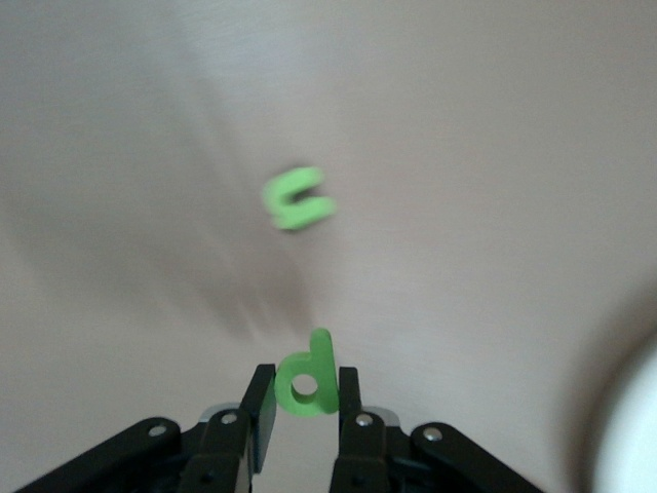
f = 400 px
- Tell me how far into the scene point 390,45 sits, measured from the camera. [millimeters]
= 174
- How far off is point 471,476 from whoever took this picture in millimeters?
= 93
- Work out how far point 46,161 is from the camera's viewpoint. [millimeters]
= 168
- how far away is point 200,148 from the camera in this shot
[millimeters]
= 173
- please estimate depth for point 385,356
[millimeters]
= 196
